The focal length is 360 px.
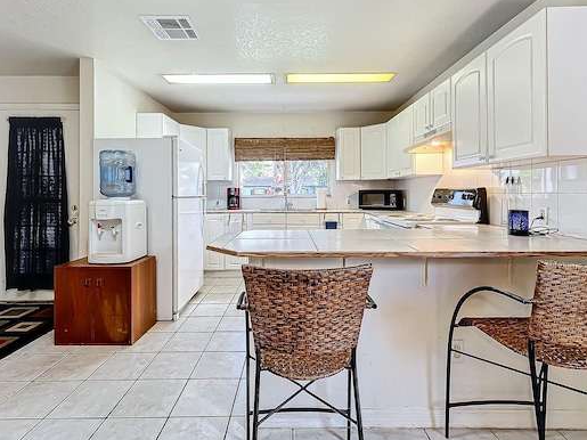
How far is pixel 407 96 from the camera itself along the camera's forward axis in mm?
4721

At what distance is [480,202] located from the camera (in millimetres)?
3004

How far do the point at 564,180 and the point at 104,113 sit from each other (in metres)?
3.80

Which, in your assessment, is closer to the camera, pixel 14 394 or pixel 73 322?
pixel 14 394

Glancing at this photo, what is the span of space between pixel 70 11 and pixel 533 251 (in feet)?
10.3

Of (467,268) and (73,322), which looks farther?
(73,322)

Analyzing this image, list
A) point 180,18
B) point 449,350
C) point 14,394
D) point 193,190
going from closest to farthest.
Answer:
1. point 449,350
2. point 14,394
3. point 180,18
4. point 193,190

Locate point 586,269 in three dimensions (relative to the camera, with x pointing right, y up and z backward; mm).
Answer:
(1021, -172, -1287)

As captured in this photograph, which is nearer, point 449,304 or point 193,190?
point 449,304

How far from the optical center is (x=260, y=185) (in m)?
5.84

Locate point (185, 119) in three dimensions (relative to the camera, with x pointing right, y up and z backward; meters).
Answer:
(-1.68, 1.56, -5.59)

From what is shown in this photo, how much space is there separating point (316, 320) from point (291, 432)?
0.87 metres

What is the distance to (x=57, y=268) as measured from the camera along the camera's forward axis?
2.86 meters

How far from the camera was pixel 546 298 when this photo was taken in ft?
4.39

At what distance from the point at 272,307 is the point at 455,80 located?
93.6 inches

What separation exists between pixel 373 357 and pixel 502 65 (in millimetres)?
1817

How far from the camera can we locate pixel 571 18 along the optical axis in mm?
1801

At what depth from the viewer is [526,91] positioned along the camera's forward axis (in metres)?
1.93

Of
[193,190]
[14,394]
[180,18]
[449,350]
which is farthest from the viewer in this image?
[193,190]

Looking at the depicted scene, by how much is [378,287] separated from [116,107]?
3386mm

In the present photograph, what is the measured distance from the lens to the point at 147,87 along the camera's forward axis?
167 inches

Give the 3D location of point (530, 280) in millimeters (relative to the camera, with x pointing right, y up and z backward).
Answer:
(1204, -309, -1873)

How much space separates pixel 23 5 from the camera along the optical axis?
2.39 metres
